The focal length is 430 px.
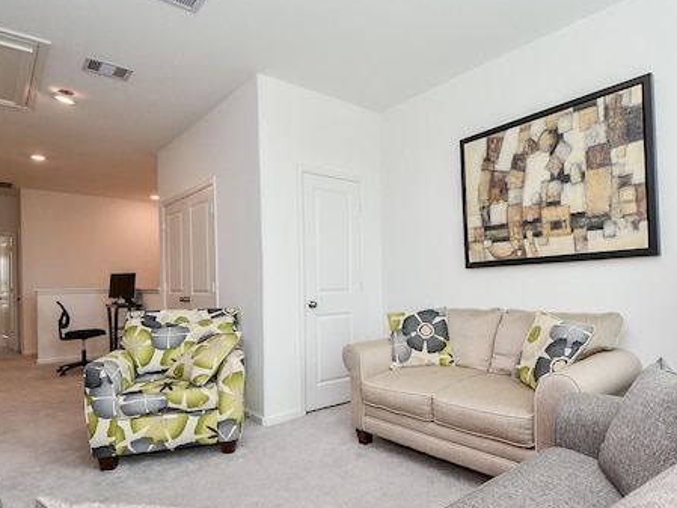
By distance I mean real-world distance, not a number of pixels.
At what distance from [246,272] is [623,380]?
2.74 meters

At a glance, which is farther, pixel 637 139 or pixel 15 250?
pixel 15 250

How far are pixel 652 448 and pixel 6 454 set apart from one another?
3.60m

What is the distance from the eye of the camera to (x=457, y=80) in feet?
11.5

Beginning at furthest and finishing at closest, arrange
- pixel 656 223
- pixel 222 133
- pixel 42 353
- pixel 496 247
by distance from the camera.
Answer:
1. pixel 42 353
2. pixel 222 133
3. pixel 496 247
4. pixel 656 223

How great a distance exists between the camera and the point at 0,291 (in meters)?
10.2

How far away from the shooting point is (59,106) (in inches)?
163

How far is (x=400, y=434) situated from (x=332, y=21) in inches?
102

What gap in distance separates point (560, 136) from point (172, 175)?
393cm

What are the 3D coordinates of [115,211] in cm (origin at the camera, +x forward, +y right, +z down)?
(781, -375, -69)

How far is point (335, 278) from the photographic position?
12.7 ft

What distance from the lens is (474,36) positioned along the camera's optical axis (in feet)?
9.71

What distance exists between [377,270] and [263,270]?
1.22 metres

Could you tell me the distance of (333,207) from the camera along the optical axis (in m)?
3.93

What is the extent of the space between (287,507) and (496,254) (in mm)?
2146

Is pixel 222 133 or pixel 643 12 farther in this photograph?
pixel 222 133

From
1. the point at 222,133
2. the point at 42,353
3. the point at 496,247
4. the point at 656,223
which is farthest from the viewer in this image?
the point at 42,353

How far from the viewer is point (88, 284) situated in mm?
7518

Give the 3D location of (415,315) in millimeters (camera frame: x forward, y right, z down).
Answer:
(3117, 572, 456)

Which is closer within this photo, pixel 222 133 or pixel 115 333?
pixel 222 133

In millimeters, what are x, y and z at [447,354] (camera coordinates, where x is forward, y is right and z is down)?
(2966, 772, 714)

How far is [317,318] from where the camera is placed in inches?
147

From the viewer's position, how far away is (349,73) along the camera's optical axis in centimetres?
350
